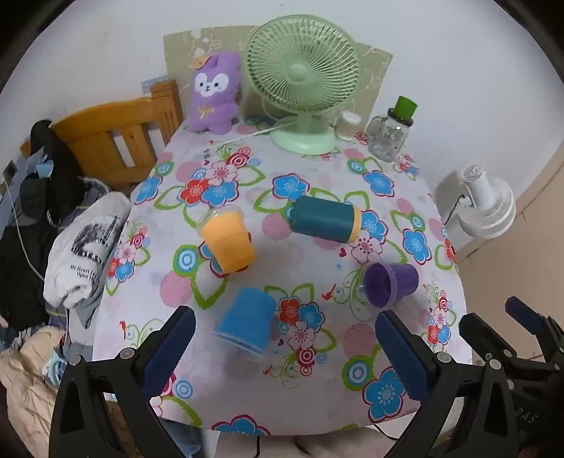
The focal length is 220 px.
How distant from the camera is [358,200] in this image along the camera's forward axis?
1.417 ft

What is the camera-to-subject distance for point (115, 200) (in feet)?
1.720

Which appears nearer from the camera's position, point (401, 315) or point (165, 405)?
point (165, 405)

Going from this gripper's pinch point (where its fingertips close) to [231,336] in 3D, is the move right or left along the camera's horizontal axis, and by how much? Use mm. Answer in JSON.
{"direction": "left", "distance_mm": 58}

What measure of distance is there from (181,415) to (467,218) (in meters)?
0.999

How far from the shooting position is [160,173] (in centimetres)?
41.5

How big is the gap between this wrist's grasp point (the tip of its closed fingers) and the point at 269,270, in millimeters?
208

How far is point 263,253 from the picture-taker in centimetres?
35.0

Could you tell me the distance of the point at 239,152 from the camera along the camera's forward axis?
467 mm

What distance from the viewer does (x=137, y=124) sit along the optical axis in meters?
0.486

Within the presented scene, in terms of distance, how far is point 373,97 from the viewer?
477mm

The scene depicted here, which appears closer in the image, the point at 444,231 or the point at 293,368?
the point at 293,368

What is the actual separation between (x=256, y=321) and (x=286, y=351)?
3.01 inches

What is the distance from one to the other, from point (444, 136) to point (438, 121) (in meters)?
0.076

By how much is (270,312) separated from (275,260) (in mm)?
100

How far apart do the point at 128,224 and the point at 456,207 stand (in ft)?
3.369

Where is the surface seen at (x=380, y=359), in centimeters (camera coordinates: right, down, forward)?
(15.2, 17.8, 28.1)

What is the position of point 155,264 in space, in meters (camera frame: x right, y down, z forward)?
(-0.215, 0.031, 0.317)

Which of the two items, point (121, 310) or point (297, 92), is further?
point (297, 92)

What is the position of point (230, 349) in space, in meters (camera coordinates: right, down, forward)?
(-0.074, 0.146, 0.272)

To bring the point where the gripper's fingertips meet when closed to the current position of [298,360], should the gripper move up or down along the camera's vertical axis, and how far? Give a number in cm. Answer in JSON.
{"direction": "down", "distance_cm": 12.8}

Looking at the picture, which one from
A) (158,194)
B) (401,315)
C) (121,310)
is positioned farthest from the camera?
(158,194)

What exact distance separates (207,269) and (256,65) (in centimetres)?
37.8

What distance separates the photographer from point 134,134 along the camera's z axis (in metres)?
0.523

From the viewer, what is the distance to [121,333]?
251 millimetres

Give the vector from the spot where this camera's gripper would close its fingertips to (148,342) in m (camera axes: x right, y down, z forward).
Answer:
(-0.056, 0.006, -0.060)

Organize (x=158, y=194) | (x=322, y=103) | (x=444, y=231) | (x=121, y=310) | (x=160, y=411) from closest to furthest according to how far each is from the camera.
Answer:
(x=160, y=411) → (x=121, y=310) → (x=322, y=103) → (x=158, y=194) → (x=444, y=231)
